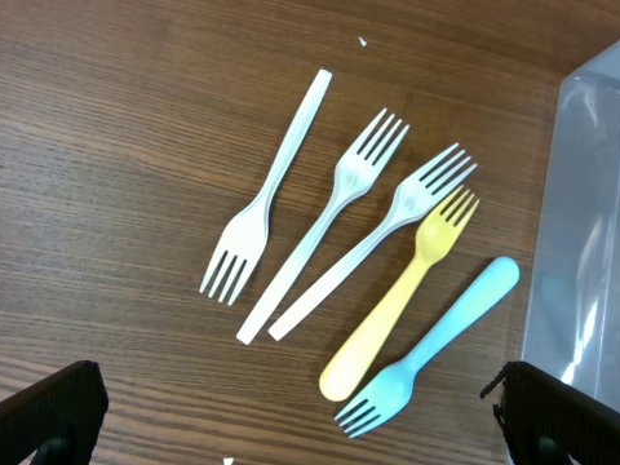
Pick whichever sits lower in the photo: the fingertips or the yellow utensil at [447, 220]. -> In the photo, the fingertips appear lower than the yellow utensil at [447, 220].
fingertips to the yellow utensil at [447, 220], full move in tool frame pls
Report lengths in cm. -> Using the gripper's own axes, the move from the fingertips to the yellow utensil at [447, 220] is 9.6 cm to the right, 4.4 cm down and 18.6 cm forward.
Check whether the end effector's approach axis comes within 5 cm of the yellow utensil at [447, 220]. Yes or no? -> no
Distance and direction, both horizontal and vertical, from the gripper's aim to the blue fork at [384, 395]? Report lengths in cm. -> The move is 4.8 cm to the right and 12.4 cm down.
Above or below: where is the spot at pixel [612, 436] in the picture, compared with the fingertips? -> The spot at pixel [612, 436] appears below the fingertips in the picture.
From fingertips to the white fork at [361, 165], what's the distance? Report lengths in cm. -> 19.9 cm from the fingertips.
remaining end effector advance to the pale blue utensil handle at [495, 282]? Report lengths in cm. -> 16.3 cm or so.
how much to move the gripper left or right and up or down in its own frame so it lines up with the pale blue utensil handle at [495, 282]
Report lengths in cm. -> The sideways and vertical offset from the gripper's axis to the pale blue utensil handle at [495, 282] is 12.6 cm to the right and 7.8 cm down.
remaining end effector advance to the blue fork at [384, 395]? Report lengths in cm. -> Close to 11.0 cm.
